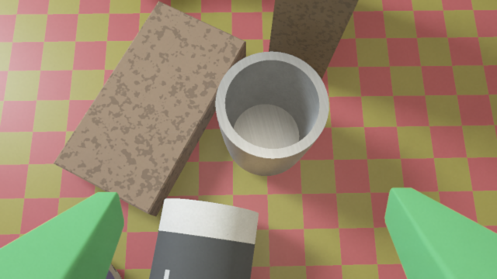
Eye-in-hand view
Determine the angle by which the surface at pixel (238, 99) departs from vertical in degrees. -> about 2°
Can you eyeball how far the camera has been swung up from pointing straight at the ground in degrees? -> about 15°
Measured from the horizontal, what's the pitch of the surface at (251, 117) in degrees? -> about 0°
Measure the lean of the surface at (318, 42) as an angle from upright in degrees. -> about 0°
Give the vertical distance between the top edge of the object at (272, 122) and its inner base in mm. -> about 55 millimetres
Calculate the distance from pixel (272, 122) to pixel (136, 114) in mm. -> about 78 millimetres
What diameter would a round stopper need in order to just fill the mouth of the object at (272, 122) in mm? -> about 43 millimetres
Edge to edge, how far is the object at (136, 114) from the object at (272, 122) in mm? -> about 9 millimetres
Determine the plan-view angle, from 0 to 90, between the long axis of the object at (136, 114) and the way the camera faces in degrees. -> about 25°
